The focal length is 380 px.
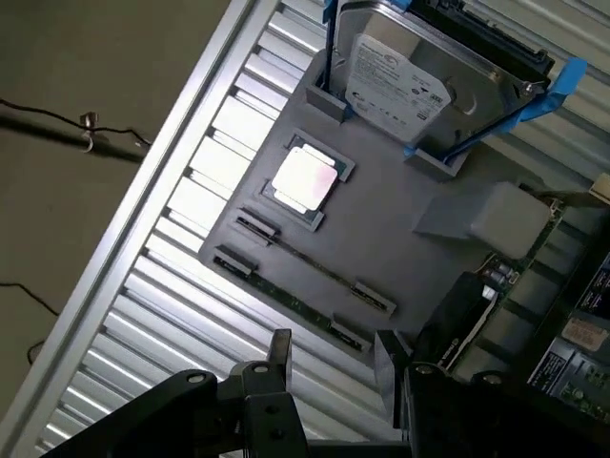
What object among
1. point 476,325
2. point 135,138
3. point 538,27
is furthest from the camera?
point 135,138

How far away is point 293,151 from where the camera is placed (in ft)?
0.970

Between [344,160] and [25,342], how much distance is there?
1449 mm

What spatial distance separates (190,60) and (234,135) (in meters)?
0.999

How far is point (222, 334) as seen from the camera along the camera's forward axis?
1.082ft

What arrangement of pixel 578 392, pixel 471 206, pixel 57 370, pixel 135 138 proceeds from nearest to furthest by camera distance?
pixel 471 206 → pixel 578 392 → pixel 57 370 → pixel 135 138

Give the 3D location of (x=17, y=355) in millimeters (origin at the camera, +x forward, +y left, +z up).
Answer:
(1272, 983, -418)

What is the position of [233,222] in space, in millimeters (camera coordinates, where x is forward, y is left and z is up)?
(292, 54, 8)

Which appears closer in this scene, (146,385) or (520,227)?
(520,227)

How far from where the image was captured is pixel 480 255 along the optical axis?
0.303 meters

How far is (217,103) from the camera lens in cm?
32.1

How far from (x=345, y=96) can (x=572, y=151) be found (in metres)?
0.197

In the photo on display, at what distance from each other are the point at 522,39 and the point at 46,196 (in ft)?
4.598

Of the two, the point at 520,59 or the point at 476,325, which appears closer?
the point at 520,59

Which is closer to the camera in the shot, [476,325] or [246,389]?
[246,389]

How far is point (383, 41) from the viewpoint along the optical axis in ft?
0.596

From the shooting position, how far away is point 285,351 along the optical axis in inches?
4.97

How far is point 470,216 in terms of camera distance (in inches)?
7.21

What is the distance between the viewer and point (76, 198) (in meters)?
1.232

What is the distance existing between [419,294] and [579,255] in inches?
5.43

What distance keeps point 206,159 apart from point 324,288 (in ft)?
0.488

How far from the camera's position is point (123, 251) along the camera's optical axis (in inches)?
13.05

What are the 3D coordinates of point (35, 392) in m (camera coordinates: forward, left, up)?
(0.339, 0.246, -0.146)
